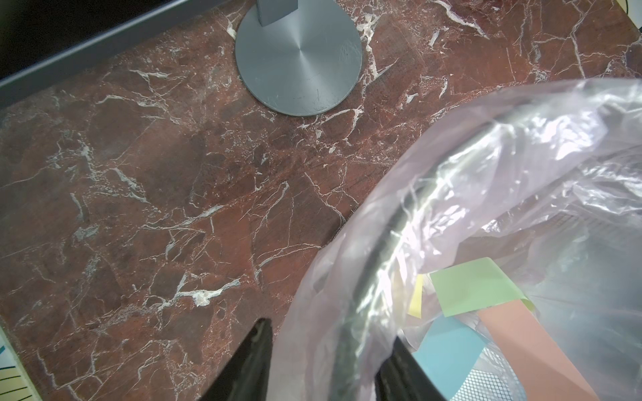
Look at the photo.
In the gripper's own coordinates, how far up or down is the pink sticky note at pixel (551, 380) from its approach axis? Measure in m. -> down: 0.094 m
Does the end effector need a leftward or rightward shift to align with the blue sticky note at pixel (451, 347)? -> right
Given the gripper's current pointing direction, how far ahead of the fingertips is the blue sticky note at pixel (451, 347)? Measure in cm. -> 8.3 cm
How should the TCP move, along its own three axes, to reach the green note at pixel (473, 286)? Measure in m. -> right: 0.138 m, down: 0.068 m, forward: 0.085 m
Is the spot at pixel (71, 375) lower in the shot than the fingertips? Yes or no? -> yes
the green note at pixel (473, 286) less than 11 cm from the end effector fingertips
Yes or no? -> no
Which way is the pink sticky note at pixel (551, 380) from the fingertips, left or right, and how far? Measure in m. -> right: 0.167 m
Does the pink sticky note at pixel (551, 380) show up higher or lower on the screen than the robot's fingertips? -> lower
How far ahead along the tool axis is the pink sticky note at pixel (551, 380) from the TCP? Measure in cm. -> 2.6 cm
